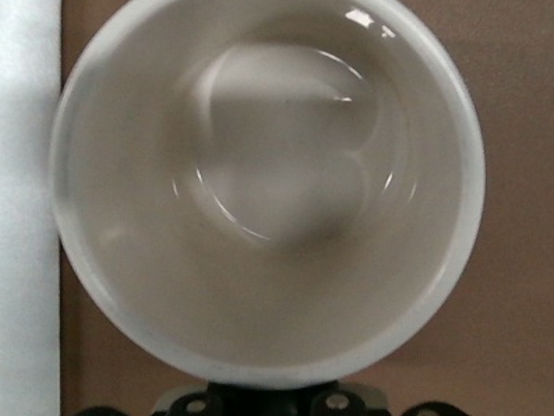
**Question:** Determine the additional camera distance of the surface at (505, 16) over the surface at (215, 405). Tell me briefly.
**Answer:** 6.0 centimeters farther.

**Question:** Determine the additional camera distance of the surface at (169, 158) over the surface at (108, 231). Tell me briefly.
**Answer:** 4.1 centimeters farther.

**Question:** Determine the additional camera distance of the surface at (288, 17) over the surface at (422, 291). Tell me briefly.
**Answer:** 2.7 centimeters farther.

**Question:** Say the depth of the surface at (258, 172). Tell me briefly.
**Answer:** Maybe 19.6 centimeters.

**Question:** Measure how far the surface at (108, 231) and the surface at (169, 158) are from each other. Tell me briefly.
**Answer:** Looks like 4.7 centimeters.

